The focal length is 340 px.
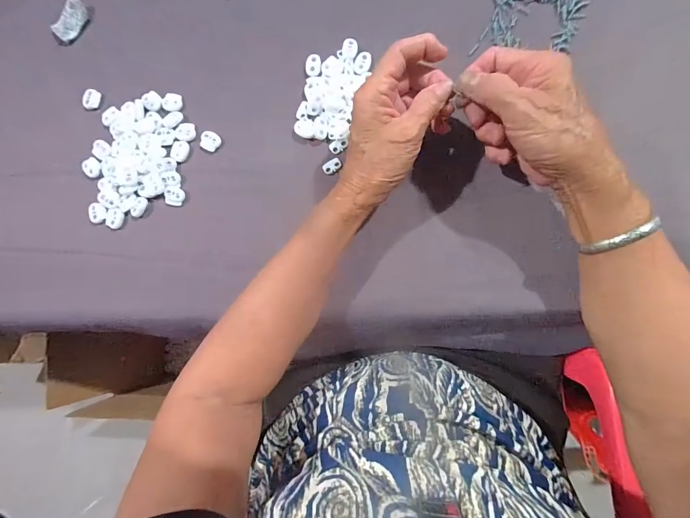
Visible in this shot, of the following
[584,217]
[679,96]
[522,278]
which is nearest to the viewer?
[584,217]

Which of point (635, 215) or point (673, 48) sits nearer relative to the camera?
point (635, 215)

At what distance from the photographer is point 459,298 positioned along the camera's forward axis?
334 millimetres

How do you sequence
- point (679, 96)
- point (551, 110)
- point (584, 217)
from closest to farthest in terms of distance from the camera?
1. point (551, 110)
2. point (584, 217)
3. point (679, 96)

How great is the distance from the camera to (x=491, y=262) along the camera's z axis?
32.1cm

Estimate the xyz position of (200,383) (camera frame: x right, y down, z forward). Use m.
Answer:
(-0.119, 0.103, 0.281)

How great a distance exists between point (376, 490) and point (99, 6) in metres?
0.575

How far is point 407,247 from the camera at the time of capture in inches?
13.13

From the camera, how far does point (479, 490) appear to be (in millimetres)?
227

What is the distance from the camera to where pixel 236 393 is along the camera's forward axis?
0.932ft

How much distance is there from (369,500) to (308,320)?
14.3 centimetres

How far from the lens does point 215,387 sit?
10.99 inches

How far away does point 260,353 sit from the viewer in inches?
11.53

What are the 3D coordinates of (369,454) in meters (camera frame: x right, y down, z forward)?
(0.019, 0.152, 0.264)

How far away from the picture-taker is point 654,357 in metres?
0.252

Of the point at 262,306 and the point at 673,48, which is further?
the point at 673,48

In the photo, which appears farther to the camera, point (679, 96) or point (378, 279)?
point (679, 96)

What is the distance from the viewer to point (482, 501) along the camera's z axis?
0.718 feet

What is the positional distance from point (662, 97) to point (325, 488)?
0.600 meters

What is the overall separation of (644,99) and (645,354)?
1.304 feet

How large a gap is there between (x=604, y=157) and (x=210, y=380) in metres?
0.338

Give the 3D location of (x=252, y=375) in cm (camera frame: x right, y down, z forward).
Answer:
(-8.0, 10.0, 29.1)

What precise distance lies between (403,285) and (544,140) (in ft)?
0.557
